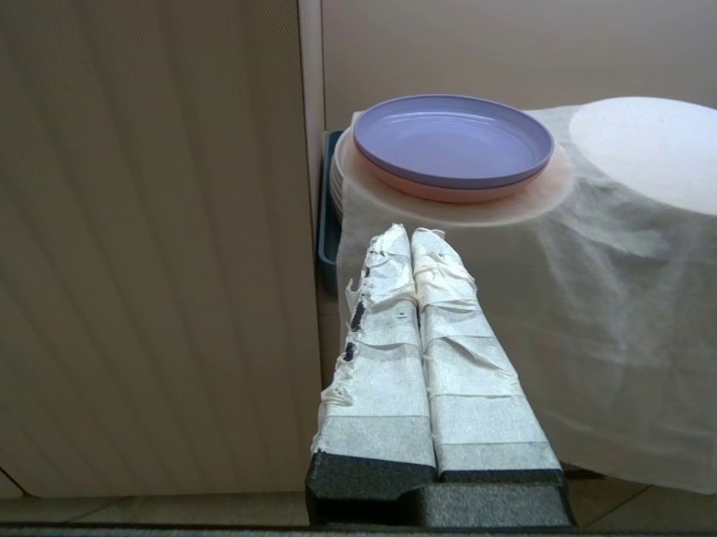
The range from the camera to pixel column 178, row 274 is 38.2 centimetres.
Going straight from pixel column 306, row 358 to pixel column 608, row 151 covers 37.8 centimetres.
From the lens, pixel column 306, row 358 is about 45.7 centimetres away.
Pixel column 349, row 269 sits 41.5 centimetres from the camera.
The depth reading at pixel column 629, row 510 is 69.8 centimetres.
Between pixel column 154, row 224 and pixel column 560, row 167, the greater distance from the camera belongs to pixel column 560, row 167.
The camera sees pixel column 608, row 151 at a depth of 50.6 centimetres.
